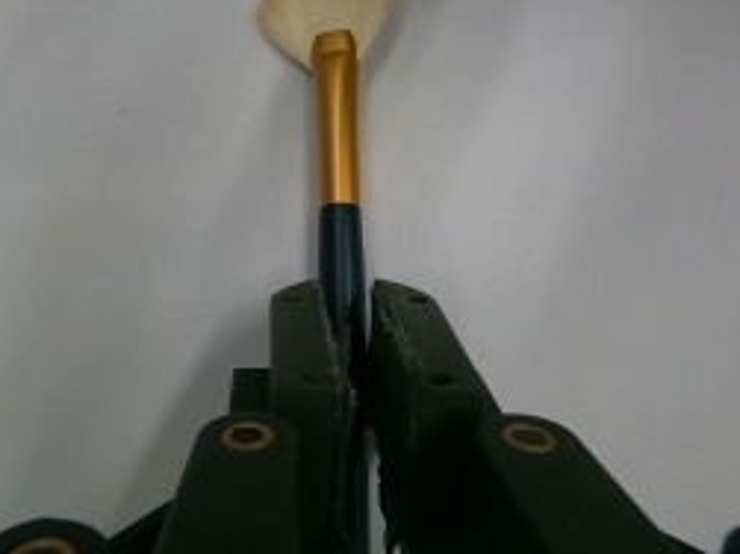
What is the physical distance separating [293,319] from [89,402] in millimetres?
46

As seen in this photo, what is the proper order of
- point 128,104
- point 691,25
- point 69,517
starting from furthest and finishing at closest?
point 691,25 → point 128,104 → point 69,517

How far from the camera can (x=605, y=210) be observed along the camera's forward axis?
12.9 cm

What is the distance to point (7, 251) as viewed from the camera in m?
0.110

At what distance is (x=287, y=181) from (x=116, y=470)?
0.060 metres

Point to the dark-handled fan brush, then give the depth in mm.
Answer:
(337, 119), 105 mm

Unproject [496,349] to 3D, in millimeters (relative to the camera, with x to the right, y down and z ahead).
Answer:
(22, 13, 119)

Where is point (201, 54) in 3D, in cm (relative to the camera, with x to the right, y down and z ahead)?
(-3.4, -4.4, 12.5)

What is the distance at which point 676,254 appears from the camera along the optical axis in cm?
12.9

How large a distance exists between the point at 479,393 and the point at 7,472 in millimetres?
80

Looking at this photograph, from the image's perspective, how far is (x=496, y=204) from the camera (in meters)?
0.126

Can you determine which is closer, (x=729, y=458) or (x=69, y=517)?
(x=69, y=517)

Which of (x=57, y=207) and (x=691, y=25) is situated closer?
(x=57, y=207)

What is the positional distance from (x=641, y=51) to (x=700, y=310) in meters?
0.055

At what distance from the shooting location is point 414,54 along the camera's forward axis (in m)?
0.132

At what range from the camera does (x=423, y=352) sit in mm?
80

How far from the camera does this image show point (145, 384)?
0.353 feet

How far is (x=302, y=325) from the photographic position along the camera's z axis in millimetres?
84
